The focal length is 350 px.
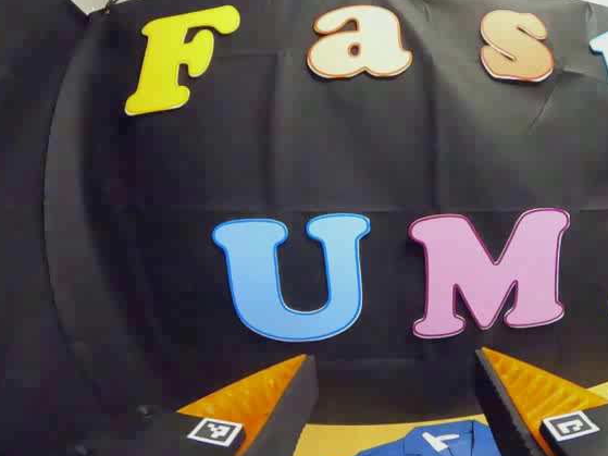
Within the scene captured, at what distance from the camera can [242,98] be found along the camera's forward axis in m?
0.707

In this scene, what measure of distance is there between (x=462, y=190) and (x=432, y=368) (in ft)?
1.475

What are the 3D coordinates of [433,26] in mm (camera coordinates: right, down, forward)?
(263, -513, 615)

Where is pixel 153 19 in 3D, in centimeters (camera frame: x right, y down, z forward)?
(-47.3, -63.5, 75.2)

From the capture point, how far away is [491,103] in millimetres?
604

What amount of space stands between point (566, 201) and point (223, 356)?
872mm

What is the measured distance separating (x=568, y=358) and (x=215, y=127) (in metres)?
1.019

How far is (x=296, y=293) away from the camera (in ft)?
2.337

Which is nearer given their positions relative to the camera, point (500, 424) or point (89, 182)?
point (500, 424)

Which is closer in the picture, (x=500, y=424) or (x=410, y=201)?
(x=500, y=424)

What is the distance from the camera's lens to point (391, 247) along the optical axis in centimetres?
67.2

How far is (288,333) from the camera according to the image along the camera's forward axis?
72.2 centimetres

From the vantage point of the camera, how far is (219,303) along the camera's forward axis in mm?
753

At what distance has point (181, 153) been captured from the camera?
74.2 cm

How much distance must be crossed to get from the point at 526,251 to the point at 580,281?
171 mm

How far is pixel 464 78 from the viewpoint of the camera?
61.1cm

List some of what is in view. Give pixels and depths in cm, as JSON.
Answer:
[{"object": "yellow table", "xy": [346, 442], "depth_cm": 63.9}]
